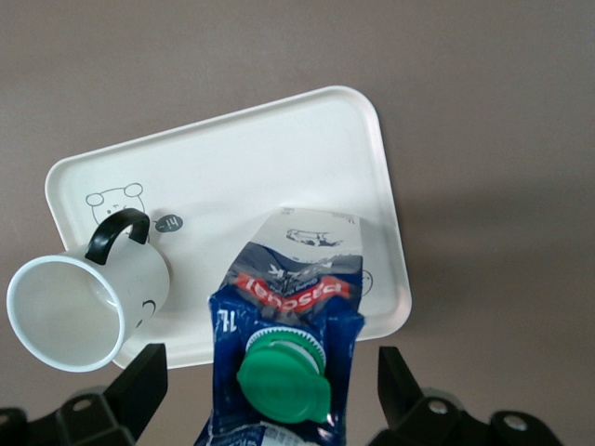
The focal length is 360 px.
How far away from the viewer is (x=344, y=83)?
0.290 metres

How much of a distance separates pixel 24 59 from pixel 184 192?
18.4cm

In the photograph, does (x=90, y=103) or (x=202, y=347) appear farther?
(x=202, y=347)

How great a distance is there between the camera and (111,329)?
32.2 centimetres

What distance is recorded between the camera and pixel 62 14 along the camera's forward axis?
30.6cm

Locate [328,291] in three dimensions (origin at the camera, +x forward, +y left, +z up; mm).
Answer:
(151, -12, -28)

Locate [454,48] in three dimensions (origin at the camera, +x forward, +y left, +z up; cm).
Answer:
(27.5, -11.9, 13.6)

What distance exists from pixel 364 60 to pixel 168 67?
16.5cm

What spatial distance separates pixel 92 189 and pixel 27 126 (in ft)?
0.271

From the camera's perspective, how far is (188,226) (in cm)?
33.2

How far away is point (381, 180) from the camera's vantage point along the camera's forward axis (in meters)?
0.300

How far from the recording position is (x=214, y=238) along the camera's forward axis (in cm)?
33.2

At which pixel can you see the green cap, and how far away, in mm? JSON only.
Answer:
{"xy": [284, 376], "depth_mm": 126}

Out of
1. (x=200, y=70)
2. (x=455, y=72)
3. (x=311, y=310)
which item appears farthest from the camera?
(x=200, y=70)

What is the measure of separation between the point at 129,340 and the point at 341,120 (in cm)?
30.3

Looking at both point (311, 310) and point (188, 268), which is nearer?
point (311, 310)

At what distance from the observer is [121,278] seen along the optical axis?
274 millimetres

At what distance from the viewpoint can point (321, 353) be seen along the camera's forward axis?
0.436 feet
